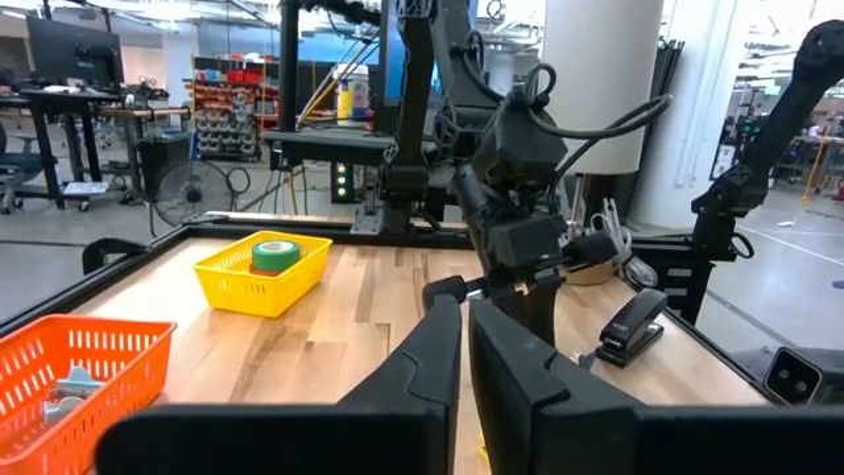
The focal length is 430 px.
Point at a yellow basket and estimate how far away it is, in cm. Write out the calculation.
Pixel: (244, 292)
Endpoints: (196, 264), (318, 281)
Apparent size = sqrt((318 - 196)^2 + (281 - 264)^2) = 123 px
True size ≈ 14.2 cm
Distance = focal length * true size / apparent size = 430 * 14.2 / 123 = 49.6 cm
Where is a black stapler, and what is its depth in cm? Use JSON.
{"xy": [631, 331], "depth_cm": 42.4}
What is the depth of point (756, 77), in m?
3.235
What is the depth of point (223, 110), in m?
3.486
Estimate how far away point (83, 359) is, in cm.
35.1
